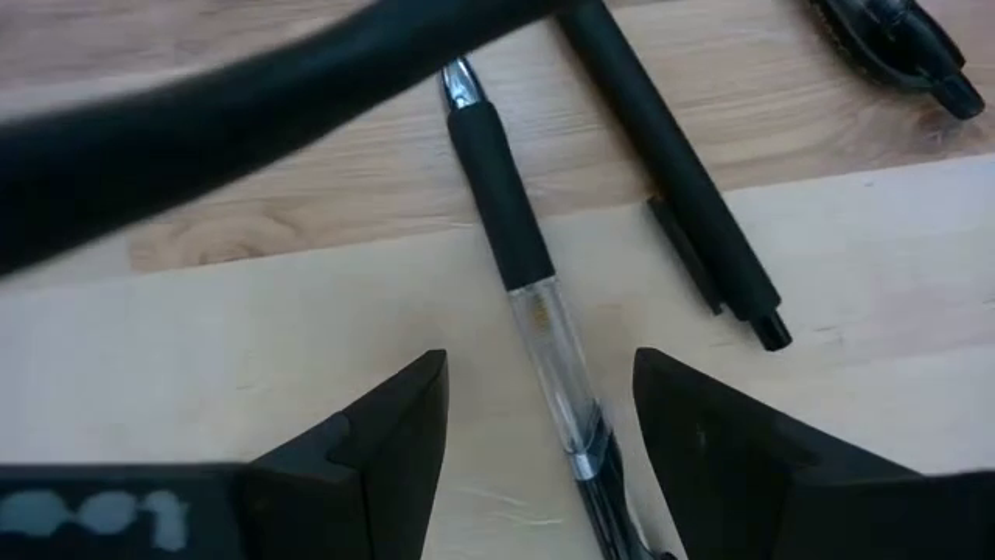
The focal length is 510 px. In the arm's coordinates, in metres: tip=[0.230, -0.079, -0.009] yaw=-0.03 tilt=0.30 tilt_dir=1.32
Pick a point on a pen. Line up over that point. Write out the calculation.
Pen: at (548, 332)
Going straight down, the gripper lands at: (541, 364)
Gap right in the image ≈ 0.002 m
Gap up in the image ≈ 0.008 m
Image right, in the arm's axes = (cos(yaw), sin(yaw)) = (cos(-0.03), sin(-0.03)) = (1.000, -0.030)
Image up, in the arm's axes = (-sin(yaw), cos(yaw)) = (0.030, 1.000)
Move = gap right * image right + gap up * image up = 0.002 * (1.000, -0.030) + 0.008 * (0.030, 1.000) = (0.002, 0.008) m
Target = tip + move = (0.230, -0.079) + (0.002, 0.008) = (0.232, -0.071) m
Distance to move = sqrt(0.002^2 + 0.008^2) = 0.008 m
Lined up already (within 0.02 m)? 0.008 < 0.02, so yes
